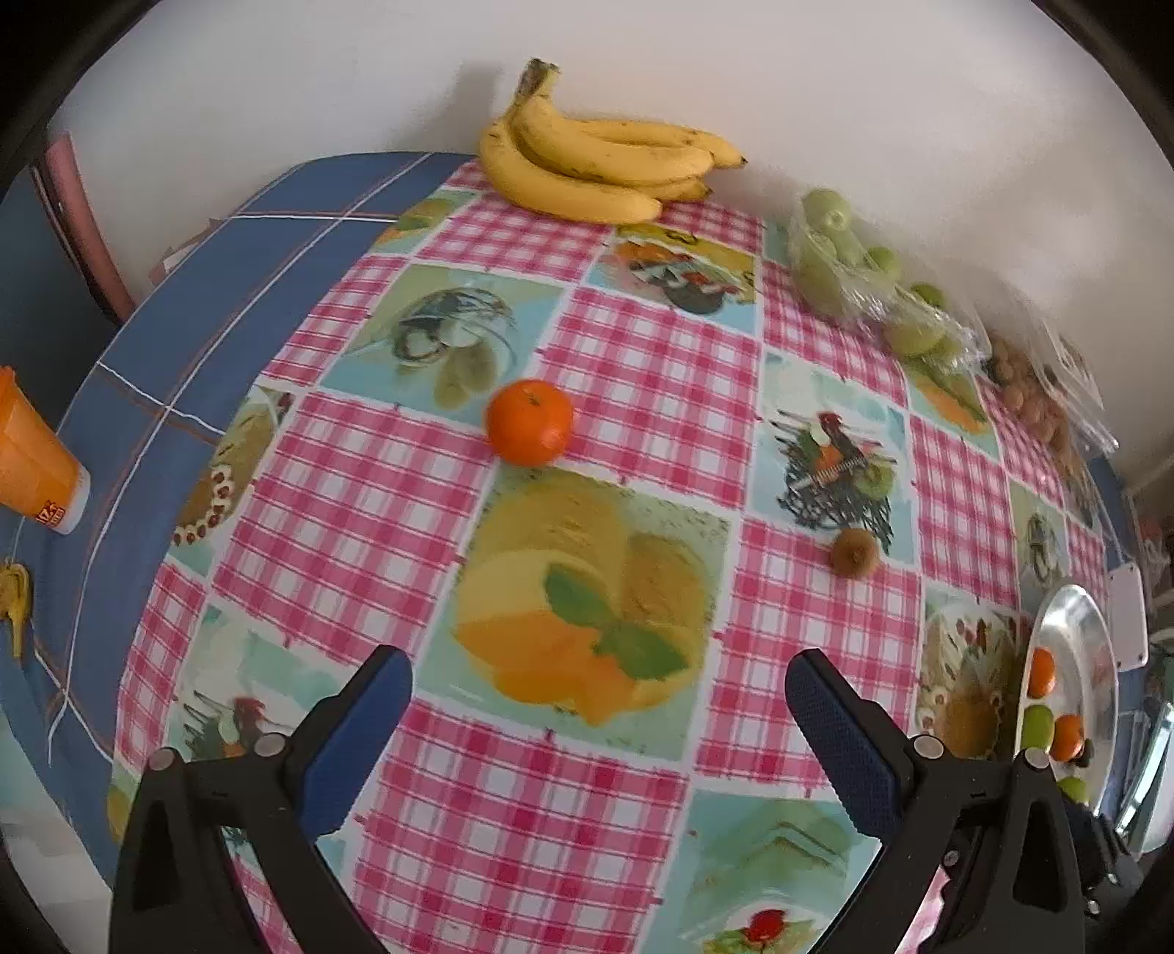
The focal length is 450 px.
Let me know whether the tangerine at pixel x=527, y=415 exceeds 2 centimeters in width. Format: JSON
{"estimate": true}
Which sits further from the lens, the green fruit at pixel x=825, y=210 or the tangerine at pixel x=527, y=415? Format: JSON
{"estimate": "green fruit"}
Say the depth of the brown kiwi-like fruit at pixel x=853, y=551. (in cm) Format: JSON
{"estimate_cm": 18.7}
